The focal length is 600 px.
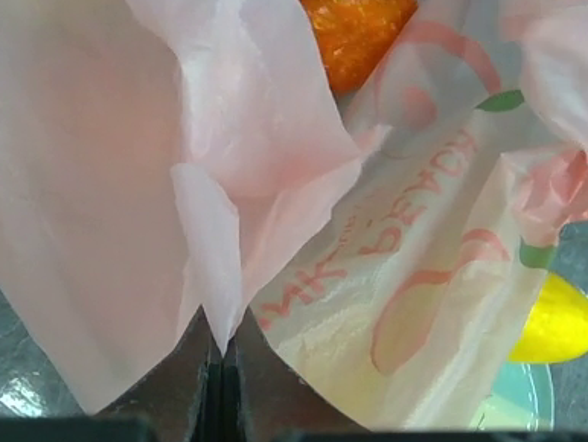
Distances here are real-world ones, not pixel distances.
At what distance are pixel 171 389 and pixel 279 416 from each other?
0.018 m

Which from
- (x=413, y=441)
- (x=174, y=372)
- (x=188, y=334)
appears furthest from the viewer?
(x=188, y=334)

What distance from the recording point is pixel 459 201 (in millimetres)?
254

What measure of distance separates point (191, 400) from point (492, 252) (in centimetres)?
18.0

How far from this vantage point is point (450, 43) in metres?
0.291

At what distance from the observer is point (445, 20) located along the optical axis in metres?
0.296

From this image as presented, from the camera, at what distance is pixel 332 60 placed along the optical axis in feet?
1.027

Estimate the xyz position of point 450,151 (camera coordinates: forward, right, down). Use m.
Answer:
(0.265, 0.066, -0.030)

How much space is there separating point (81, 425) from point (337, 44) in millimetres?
298

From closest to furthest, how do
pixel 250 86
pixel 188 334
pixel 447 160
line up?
pixel 188 334 < pixel 250 86 < pixel 447 160

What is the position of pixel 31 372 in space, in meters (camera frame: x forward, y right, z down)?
(0.305, -0.141, 0.082)

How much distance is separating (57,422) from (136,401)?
53 millimetres

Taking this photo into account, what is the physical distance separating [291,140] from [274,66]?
0.72 inches

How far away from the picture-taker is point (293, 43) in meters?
0.147

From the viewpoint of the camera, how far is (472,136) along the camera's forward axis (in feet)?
0.881

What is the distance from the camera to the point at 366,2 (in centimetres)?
30.9

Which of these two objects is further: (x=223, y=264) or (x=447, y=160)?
(x=447, y=160)

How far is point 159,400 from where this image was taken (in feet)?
0.275

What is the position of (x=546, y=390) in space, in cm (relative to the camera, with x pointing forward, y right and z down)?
(41.0, 16.6, 11.3)

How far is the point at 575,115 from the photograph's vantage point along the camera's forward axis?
0.805 feet

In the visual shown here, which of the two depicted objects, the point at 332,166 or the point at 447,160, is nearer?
the point at 332,166

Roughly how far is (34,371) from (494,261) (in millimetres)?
235
